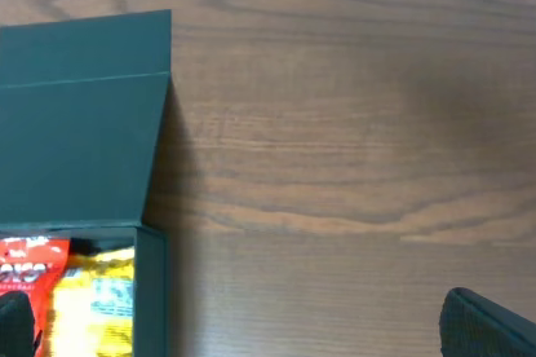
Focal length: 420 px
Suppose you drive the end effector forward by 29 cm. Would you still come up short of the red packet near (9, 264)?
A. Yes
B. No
B
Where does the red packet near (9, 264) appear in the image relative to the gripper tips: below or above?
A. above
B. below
A
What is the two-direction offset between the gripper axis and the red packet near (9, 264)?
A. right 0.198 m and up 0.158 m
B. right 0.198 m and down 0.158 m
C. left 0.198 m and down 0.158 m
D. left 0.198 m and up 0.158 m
C
